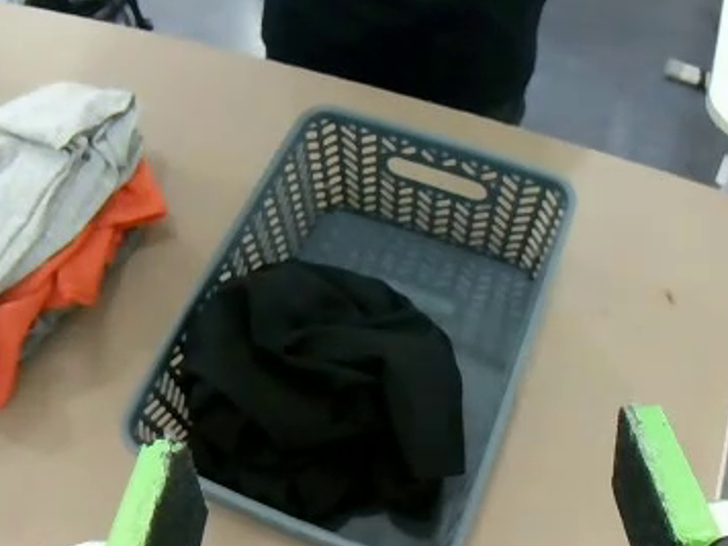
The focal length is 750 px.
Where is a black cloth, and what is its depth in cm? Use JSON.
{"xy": [322, 381], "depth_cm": 44.8}
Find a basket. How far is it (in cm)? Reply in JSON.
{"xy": [428, 215], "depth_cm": 62.6}
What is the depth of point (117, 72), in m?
0.75
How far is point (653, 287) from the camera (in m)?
0.64
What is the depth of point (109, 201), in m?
0.59
